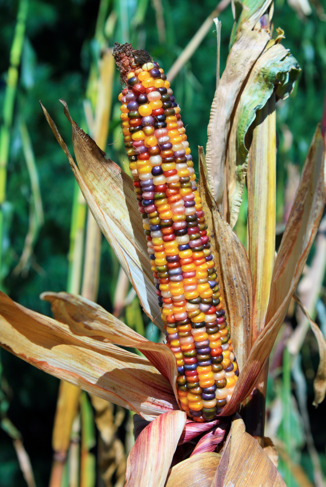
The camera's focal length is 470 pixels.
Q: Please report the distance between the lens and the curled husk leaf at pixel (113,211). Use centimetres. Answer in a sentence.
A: The curled husk leaf at pixel (113,211) lies at roughly 21.8 centimetres from the camera.
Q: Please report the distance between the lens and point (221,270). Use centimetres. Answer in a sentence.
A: Point (221,270) lies at roughly 21.5 centimetres from the camera.
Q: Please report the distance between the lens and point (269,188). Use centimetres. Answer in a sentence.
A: Point (269,188) lies at roughly 21.7 centimetres from the camera.
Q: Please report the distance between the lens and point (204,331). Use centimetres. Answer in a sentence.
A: Point (204,331) lies at roughly 19.9 centimetres from the camera.
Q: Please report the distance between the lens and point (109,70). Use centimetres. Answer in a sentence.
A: Point (109,70) lies at roughly 32.4 centimetres from the camera.
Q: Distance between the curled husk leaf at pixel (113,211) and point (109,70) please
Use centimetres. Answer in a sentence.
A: Taking depth into account, the curled husk leaf at pixel (113,211) and point (109,70) are 14.9 centimetres apart.
